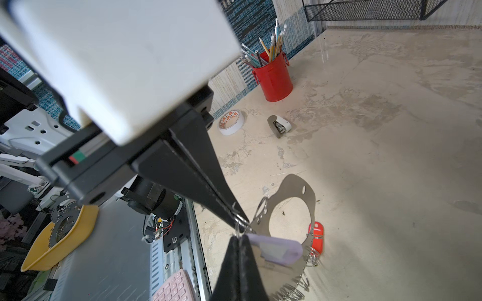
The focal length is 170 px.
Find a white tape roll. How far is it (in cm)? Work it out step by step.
Pixel: (231, 121)
Opposite edges: (219, 130), (242, 114)
Size in pixels = √((242 − 219)² + (130 − 114)²) = 28 px
True size ≈ 8.8 cm
Distance from the camera = focal length × true size ÷ size in pixels = 170 × 8.8 ÷ 28 = 53.4 cm
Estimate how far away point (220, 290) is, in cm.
6.0
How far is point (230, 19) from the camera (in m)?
0.571
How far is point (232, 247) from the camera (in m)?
0.081
